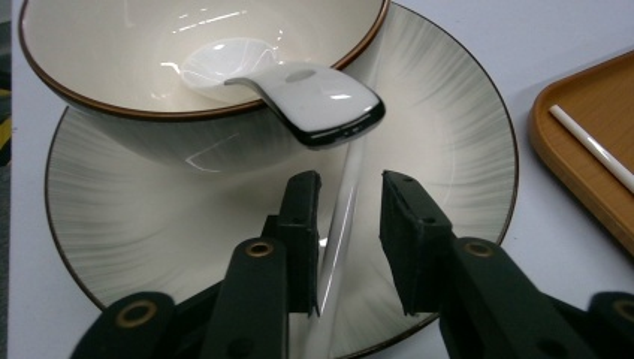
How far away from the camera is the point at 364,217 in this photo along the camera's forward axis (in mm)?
135

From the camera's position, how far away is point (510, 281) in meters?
0.057

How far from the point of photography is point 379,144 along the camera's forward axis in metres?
0.153

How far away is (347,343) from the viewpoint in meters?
0.094

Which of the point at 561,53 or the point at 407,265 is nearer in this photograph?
the point at 407,265

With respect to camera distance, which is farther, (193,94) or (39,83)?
(39,83)

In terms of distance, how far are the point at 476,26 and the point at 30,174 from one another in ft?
0.860

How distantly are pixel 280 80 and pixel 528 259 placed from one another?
12.7 cm

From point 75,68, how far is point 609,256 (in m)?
0.212

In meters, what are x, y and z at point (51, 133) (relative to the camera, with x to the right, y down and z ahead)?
(-0.137, -0.024, 0.166)

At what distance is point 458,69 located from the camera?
5.88 inches

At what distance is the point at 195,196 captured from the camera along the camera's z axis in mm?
139

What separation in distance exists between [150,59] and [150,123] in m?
0.070

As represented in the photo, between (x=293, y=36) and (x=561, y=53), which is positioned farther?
(x=561, y=53)

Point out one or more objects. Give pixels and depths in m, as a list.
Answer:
- grey-streaked ceramic plate (456, 150): 0.143 m
- white ceramic spoon (299, 86): 0.063 m

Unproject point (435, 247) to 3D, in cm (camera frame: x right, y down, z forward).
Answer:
(2.5, 1.5, 7.0)

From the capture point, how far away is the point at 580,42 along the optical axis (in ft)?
0.647

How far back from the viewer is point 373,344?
0.296 feet
